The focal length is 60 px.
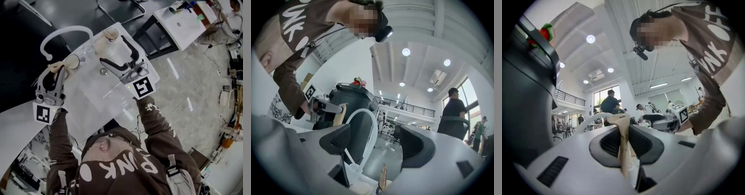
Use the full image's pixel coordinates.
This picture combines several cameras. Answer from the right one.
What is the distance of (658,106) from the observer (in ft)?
14.637

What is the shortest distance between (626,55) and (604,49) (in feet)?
10.920

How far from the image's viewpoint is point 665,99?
4.465 metres

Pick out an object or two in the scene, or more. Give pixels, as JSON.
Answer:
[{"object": "flat handle", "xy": [623, 160]}]

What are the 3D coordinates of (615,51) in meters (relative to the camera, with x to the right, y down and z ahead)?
(-0.244, -1.170, 1.238)

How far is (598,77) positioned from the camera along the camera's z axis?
218.72 inches

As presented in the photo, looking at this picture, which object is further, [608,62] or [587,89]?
[587,89]

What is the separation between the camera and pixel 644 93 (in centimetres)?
497.4

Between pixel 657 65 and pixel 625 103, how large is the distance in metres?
3.800

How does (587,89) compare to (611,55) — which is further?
(587,89)

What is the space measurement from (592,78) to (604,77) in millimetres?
1501

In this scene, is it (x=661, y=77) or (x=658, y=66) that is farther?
(x=661, y=77)

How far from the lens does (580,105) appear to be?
17.614 ft

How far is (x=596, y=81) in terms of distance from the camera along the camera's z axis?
6.178 metres

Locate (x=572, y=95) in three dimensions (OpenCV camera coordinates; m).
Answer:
(-5.452, -0.190, 4.753)

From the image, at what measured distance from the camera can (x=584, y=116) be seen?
557.1cm

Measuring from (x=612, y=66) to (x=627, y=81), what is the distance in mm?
3339

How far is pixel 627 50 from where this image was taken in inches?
57.10
